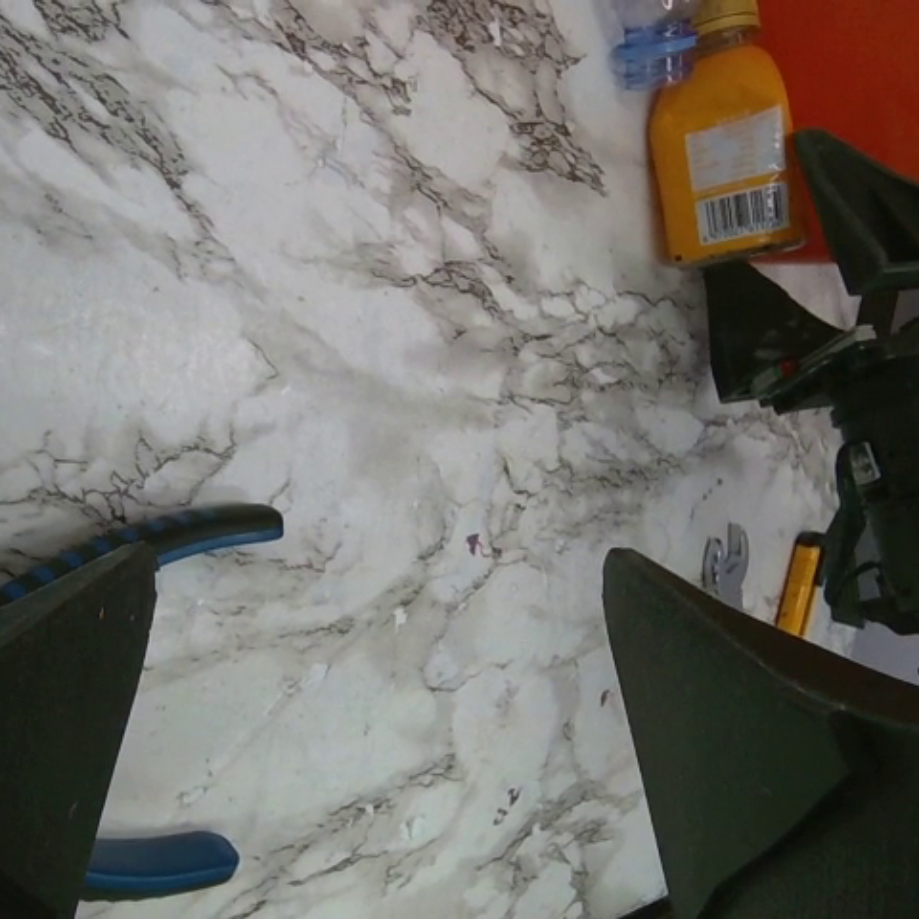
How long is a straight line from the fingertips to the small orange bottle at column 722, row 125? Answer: Around 0.290 metres
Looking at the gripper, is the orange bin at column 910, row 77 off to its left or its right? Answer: Right
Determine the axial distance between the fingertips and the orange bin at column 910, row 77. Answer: Around 0.255 metres
